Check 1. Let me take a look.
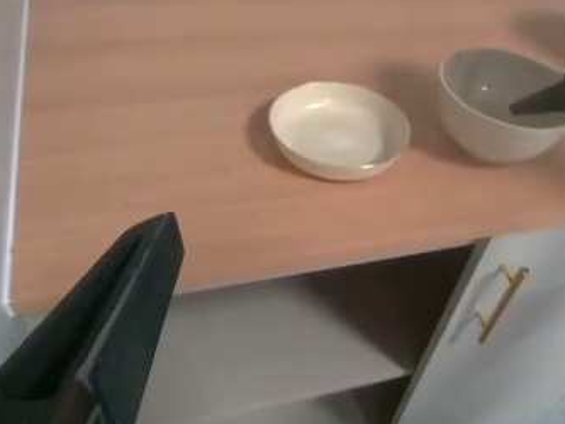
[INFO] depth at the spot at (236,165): 543 mm
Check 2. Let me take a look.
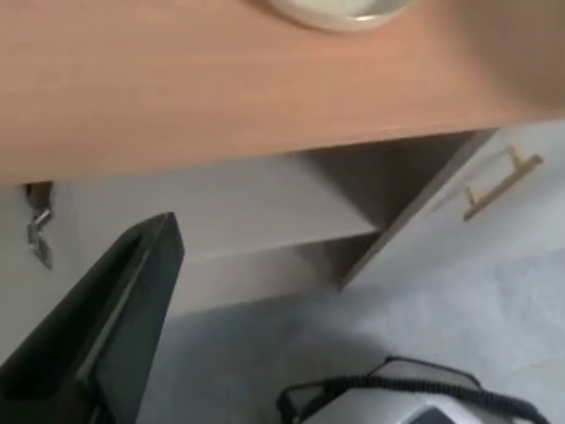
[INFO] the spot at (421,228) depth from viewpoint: 733 mm
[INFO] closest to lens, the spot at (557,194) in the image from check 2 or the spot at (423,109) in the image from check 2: The spot at (423,109) in the image from check 2
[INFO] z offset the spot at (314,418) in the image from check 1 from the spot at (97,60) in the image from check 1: 407 mm
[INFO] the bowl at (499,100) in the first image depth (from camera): 600 mm
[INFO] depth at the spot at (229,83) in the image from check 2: 373 mm
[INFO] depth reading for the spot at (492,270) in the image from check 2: 1240 mm
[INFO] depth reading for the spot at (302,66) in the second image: 386 mm
